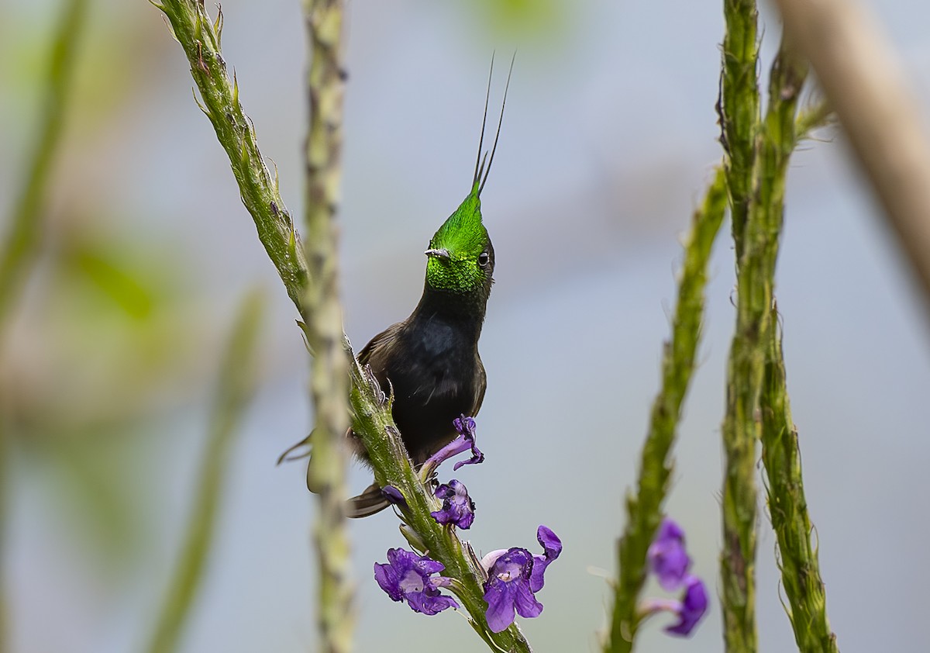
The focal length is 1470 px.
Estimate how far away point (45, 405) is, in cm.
27.4
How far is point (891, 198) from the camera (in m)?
0.12
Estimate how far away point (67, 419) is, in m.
0.28
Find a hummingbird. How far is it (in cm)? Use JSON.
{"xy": [438, 334], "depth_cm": 24.5}
